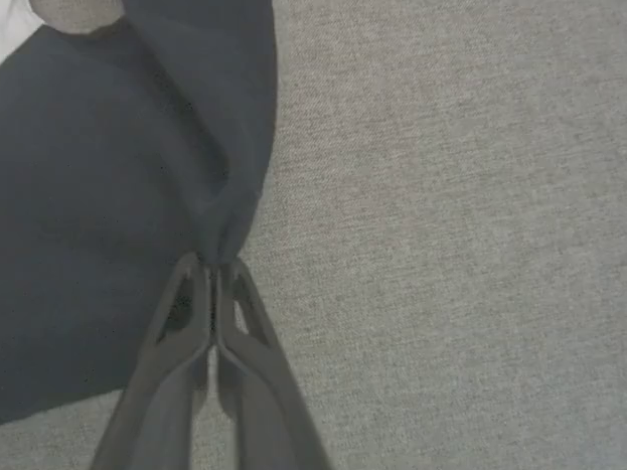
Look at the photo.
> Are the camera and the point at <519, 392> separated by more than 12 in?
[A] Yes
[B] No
B
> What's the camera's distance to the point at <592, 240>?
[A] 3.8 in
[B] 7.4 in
B
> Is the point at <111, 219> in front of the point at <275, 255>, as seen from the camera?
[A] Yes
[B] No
A
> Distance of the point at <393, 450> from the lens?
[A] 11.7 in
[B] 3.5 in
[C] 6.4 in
C
